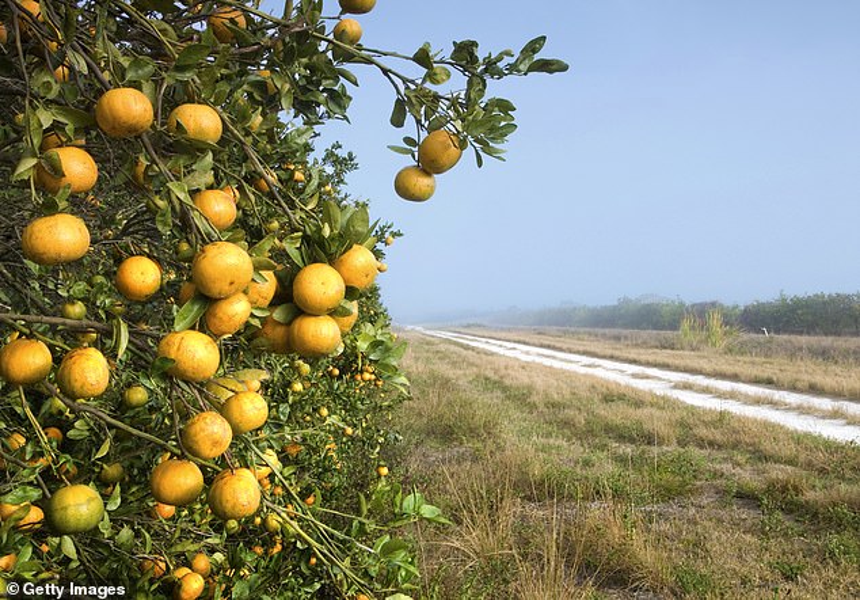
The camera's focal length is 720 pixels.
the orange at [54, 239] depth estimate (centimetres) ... 78.0
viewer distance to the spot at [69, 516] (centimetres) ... 89.0
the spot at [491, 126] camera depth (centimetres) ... 93.7
